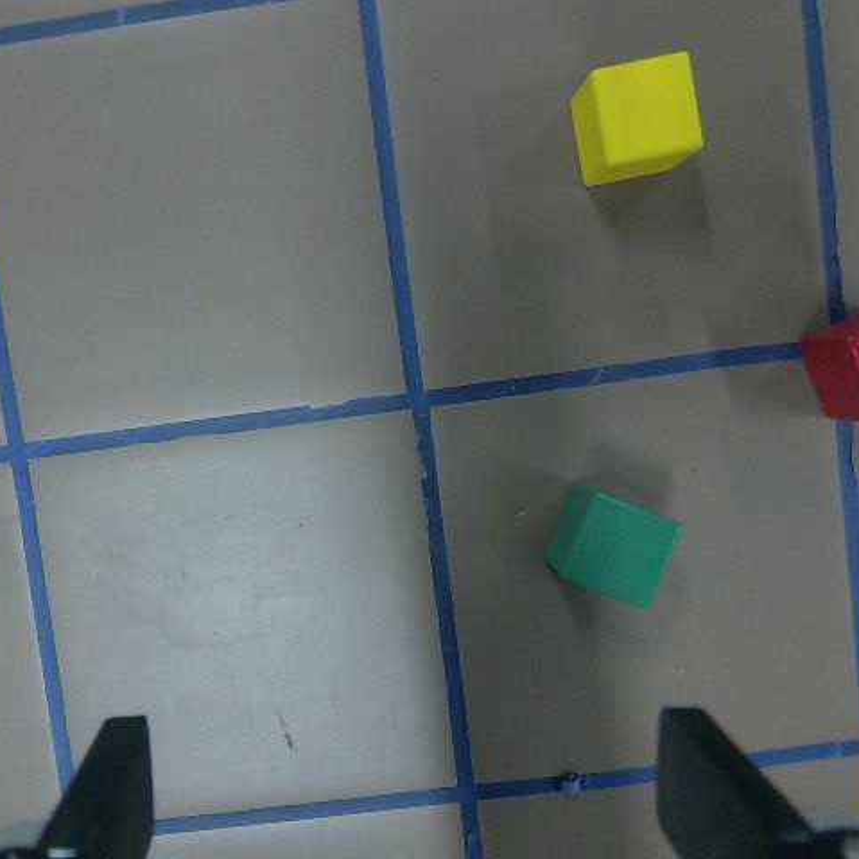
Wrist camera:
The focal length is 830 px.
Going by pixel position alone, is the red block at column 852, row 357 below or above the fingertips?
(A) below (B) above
B
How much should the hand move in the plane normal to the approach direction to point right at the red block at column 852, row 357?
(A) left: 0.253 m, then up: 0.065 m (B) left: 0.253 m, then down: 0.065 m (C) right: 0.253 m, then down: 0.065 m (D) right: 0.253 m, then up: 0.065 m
D
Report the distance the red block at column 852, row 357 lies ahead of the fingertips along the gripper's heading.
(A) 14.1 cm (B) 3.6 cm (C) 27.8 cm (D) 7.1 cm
C
